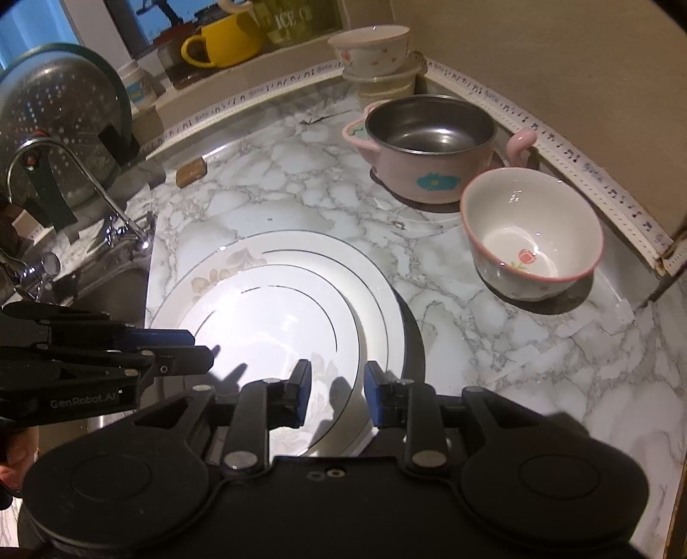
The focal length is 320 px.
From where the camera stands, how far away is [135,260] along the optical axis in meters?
0.405

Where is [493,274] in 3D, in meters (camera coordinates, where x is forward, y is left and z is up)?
(0.207, -0.110, 0.013)

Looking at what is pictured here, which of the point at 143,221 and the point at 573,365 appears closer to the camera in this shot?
the point at 573,365

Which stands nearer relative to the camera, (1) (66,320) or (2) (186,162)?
(1) (66,320)

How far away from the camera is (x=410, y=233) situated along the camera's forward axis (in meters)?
0.287

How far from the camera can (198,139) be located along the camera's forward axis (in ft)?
1.447

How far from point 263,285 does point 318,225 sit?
9.7 centimetres

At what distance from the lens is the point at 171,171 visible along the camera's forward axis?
463 mm

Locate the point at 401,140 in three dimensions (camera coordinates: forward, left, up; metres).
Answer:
(0.311, -0.068, 0.163)

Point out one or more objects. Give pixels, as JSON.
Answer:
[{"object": "perforated metal colander", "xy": [56, 115]}]

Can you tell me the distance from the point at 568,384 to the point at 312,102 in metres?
0.509

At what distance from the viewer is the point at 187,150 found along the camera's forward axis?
0.448 metres

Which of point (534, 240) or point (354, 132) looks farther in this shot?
point (354, 132)

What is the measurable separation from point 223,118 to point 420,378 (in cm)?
45.8

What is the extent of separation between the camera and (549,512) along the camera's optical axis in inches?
1.39

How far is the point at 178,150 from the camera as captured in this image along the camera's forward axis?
0.440 meters

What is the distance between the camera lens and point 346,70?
0.365 meters

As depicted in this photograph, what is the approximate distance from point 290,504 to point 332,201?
0.316 m
